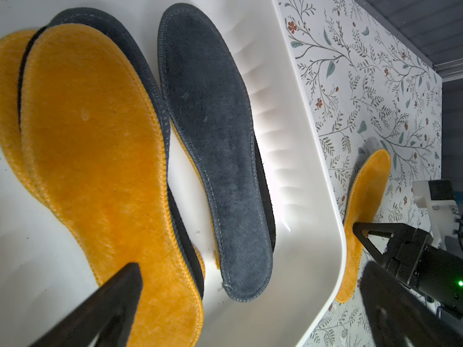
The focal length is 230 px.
lateral/vertical alignment correction for the fuzzy grey-blue insole at (210,136)
Options: right 0.03 m / up 0.00 m | left 0.03 m / up 0.00 m
left 0.03 m / up 0.00 m

how far forward along the gripper's axis is the fuzzy grey-blue insole at (210,136) relative to the finger tips
Options: 0.73 m | 0.12 m | 0.22 m | 0.40 m
0.12 m

